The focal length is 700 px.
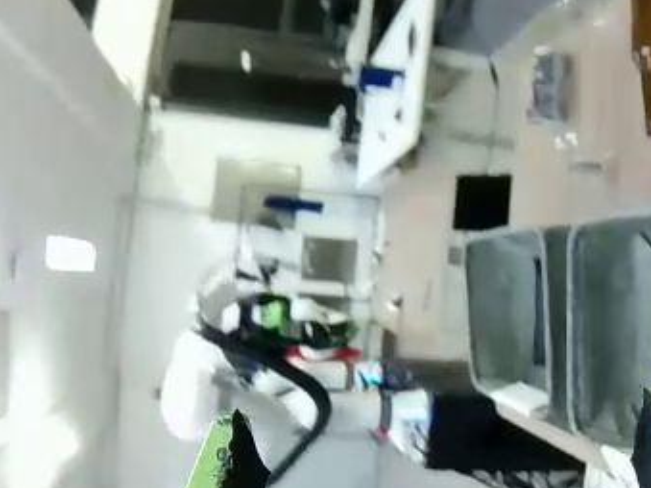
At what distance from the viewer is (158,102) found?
17.800 feet

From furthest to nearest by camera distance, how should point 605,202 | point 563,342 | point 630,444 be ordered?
point 605,202 > point 563,342 > point 630,444

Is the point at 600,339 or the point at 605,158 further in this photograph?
the point at 605,158

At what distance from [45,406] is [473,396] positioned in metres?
2.96

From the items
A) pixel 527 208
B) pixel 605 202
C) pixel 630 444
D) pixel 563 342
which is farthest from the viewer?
pixel 527 208

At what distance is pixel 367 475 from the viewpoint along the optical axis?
17.970 ft

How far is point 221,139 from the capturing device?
17.949ft

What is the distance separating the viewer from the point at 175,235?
18.144ft

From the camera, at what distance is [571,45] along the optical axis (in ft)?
3.10

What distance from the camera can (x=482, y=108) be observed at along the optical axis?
322.0 cm

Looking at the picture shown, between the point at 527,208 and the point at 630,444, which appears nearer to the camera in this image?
the point at 630,444

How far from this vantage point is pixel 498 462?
76.74 inches

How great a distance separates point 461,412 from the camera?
1990mm

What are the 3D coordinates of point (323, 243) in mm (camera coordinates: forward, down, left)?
(5176, -7, 17)

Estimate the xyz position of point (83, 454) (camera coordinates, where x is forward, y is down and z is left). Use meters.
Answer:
(4.780, 1.506, 1.798)

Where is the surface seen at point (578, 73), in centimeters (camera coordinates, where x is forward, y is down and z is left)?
(91.8, -24.1, -35.0)

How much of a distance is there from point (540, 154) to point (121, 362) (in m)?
5.18

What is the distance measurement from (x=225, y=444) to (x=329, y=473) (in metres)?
5.65

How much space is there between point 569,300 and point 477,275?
13.37 inches

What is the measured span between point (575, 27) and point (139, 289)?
5059 mm

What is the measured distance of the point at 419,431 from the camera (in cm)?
201.8

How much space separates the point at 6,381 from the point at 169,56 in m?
2.92

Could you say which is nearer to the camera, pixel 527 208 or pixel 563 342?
pixel 563 342
